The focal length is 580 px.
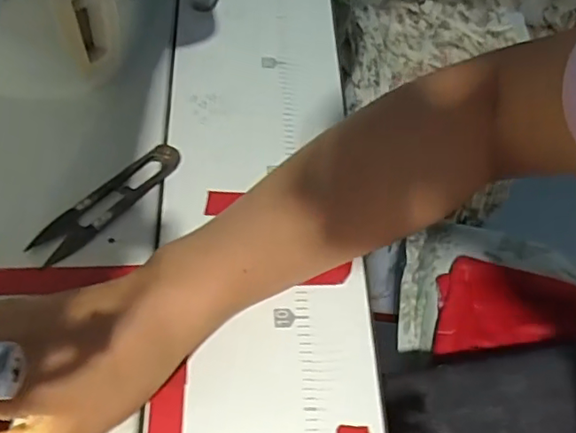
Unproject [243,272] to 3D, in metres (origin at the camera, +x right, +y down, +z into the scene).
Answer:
(-0.021, 0.027, 0.278)

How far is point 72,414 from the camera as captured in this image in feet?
0.798

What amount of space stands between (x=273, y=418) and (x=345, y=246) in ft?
0.313

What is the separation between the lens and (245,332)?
1.026 ft

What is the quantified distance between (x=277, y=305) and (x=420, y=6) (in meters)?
0.730

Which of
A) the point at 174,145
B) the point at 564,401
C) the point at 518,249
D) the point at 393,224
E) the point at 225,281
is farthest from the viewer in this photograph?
the point at 518,249

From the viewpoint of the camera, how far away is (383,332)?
3.633 ft

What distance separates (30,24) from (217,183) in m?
0.136

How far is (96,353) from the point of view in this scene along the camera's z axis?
0.246 meters

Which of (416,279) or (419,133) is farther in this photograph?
(416,279)

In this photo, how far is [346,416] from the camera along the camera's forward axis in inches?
11.48

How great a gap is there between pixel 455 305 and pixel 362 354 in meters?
0.294

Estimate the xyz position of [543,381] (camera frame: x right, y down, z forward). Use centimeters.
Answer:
(20.3, 13.1, 46.0)

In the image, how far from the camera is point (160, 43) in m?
0.419

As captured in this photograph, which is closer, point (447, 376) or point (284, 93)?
point (284, 93)

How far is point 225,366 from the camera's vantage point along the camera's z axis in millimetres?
301

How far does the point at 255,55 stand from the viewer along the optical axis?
0.423 metres

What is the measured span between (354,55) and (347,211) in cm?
61.4

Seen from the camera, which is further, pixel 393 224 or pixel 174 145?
pixel 174 145

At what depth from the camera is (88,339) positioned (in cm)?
24.5

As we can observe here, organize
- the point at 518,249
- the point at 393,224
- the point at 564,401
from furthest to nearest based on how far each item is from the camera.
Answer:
1. the point at 518,249
2. the point at 564,401
3. the point at 393,224

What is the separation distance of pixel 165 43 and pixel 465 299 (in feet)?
1.212

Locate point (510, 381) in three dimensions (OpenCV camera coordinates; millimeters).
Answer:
(177, 132, 460)
